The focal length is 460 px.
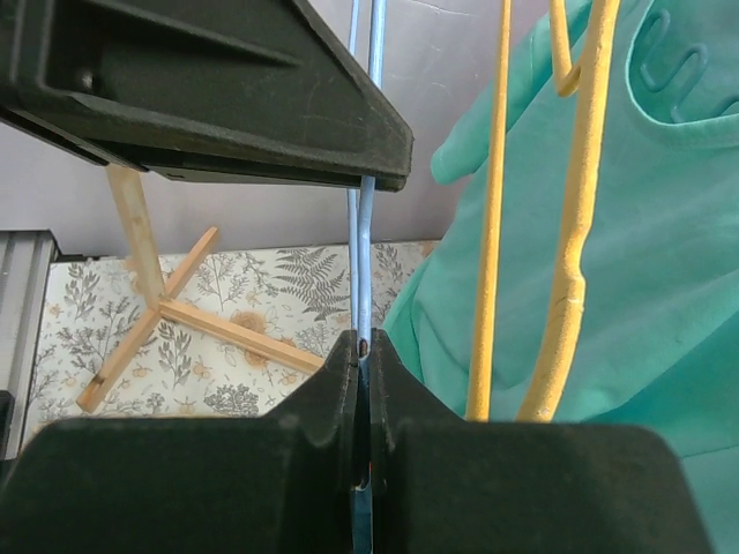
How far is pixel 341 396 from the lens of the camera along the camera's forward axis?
0.294 ft

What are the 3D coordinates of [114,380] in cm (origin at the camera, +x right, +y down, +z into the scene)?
(-27.8, 10.7, 49.0)

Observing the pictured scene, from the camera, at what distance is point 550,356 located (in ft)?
0.392

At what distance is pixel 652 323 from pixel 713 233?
1.82 inches

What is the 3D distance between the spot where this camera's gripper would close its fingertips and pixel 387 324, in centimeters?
38.3

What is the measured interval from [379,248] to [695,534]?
0.668m

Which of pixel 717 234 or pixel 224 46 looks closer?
pixel 224 46

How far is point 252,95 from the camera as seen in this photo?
10.7cm

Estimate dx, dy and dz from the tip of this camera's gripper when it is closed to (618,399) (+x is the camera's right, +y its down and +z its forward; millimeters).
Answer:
(122, 38, 70)

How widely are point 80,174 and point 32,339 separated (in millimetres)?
194

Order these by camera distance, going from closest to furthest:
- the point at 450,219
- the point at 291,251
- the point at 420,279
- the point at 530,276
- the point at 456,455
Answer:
the point at 456,455 → the point at 530,276 → the point at 420,279 → the point at 291,251 → the point at 450,219

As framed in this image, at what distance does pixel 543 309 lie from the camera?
0.312 metres

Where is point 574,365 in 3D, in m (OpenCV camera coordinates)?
(0.112, 0.045, 0.247)

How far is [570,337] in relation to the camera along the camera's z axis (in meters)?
0.118

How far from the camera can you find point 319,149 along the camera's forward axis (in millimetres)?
109

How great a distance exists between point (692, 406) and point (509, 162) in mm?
231

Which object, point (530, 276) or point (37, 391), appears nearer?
point (530, 276)

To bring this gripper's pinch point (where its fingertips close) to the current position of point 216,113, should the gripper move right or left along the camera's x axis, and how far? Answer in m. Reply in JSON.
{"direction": "left", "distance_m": 0.034}

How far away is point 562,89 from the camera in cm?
16.8

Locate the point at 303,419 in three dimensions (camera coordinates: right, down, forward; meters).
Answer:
(-0.011, 0.023, 0.077)

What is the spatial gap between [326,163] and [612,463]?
0.093m

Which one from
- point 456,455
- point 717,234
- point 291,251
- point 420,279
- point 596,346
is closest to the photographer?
point 456,455

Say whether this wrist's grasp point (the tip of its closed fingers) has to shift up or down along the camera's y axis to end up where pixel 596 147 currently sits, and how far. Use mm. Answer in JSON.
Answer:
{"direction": "up", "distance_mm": 59}

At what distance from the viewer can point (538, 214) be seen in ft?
1.125

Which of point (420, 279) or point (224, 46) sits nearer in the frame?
point (224, 46)

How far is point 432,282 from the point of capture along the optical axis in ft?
1.568

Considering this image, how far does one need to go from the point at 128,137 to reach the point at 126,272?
53.7 cm
